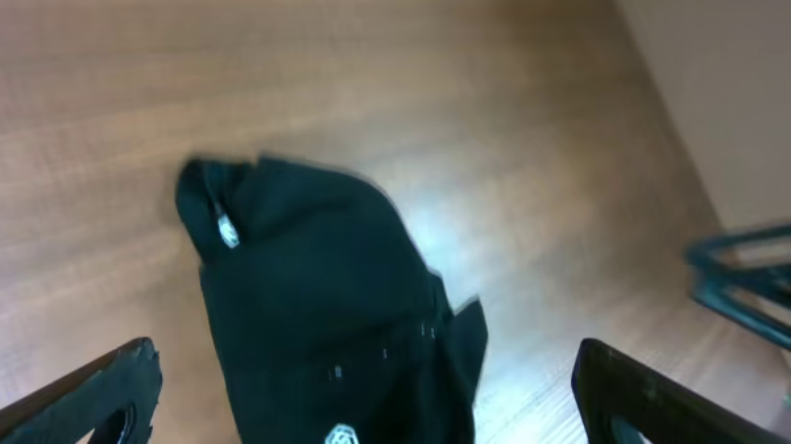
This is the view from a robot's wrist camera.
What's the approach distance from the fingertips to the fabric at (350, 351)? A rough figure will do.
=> 0.14 m
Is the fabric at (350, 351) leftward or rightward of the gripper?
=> Left
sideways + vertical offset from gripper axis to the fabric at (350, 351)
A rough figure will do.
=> 0.01 m left, 0.14 m down
